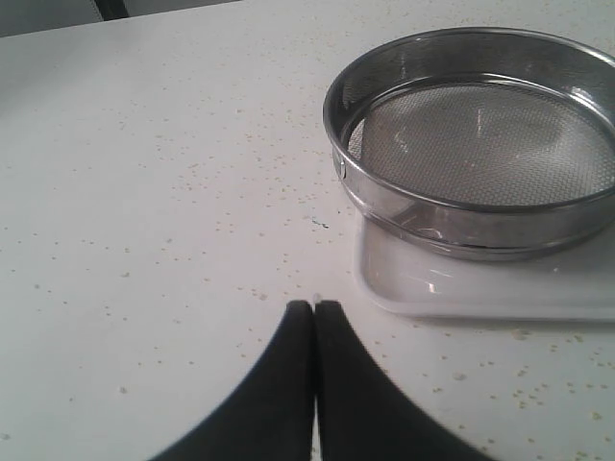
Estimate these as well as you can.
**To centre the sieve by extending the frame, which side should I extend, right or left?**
right

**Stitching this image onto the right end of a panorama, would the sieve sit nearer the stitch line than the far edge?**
no

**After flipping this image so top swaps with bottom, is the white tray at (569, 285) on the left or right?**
right

